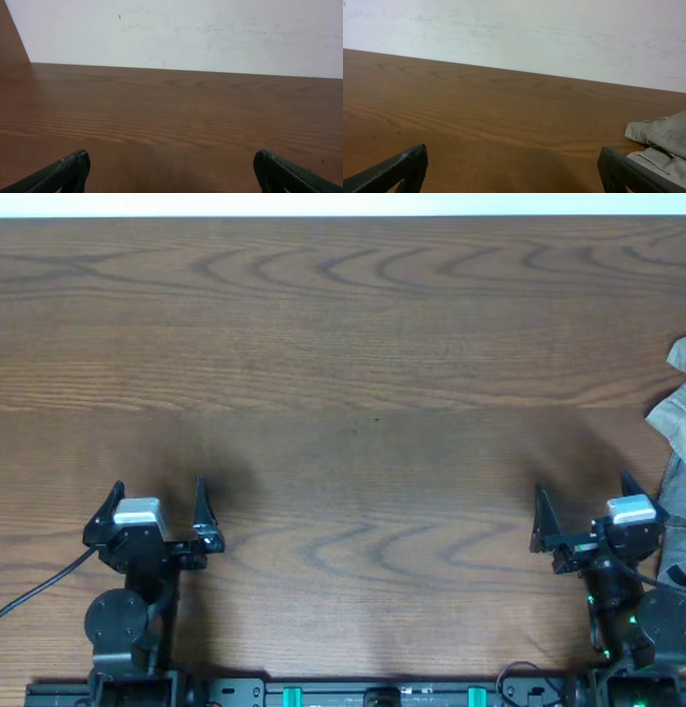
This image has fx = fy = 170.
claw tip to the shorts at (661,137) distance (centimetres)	35.4
